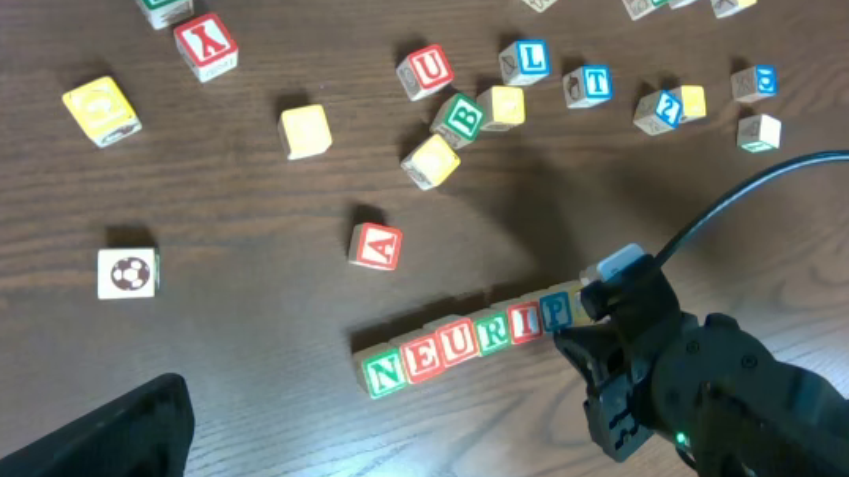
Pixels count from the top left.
Q1. A lid slides in horizontally and hides the yellow cube at 303,130 only after hiding the blue-faced cube at 524,63. From which side of the image does it enter: left or right?
A1. Right.

Q2. If I want a cropped picture showing the blue-faced cube at 524,63 without the yellow cube at 303,130, should I cut from the right or left side?
A2. Left.

